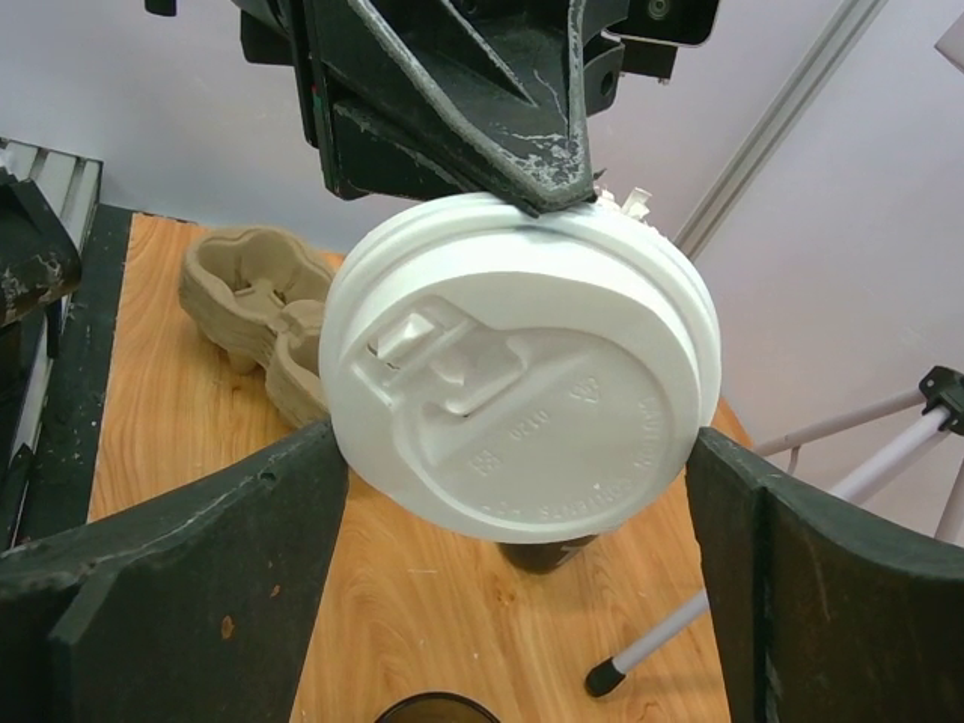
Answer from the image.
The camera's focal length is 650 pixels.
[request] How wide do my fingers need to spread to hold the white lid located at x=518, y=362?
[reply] The true width of the white lid located at x=518, y=362 is 0.083m.
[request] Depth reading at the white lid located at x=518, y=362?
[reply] The depth of the white lid located at x=518, y=362 is 0.128m.
